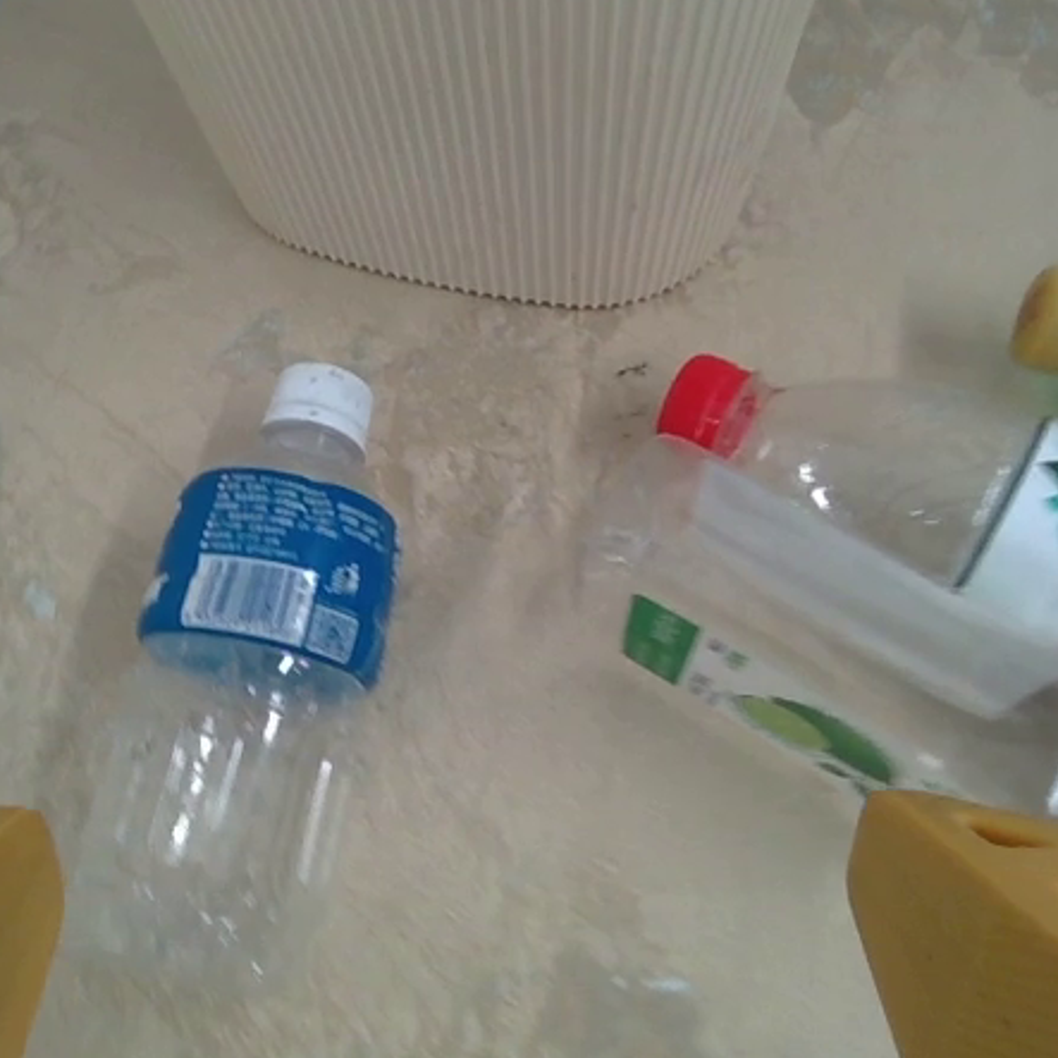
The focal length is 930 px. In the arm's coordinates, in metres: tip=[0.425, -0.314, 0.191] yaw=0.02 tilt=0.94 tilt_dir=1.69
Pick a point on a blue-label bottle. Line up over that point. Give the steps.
Blue-label bottle: pixel (259, 650)
Going straight down, the gripper lands at: (530, 924)
Error right in the image ≈ -0.059 m
Error up in the image ≈ 0.056 m
Image right, in the arm's axes = (cos(yaw), sin(yaw)) = (cos(0.02), sin(0.02)) = (1.000, 0.020)
Image up, in the arm's axes = (-sin(yaw), cos(yaw)) = (-0.020, 1.000)
Move = error right * image right + error up * image up = -0.059 * (1.000, 0.020) + 0.056 * (-0.020, 1.000) = (-0.060, 0.055) m
New position = tip + move = (0.425, -0.314) + (-0.060, 0.055) = (0.365, -0.259) m
Distance to move = sqrt((-0.060)^2 + 0.055^2) = 0.081 m
Lined up to begin with (within 0.02 m)? 0.081 >= 0.02, so no
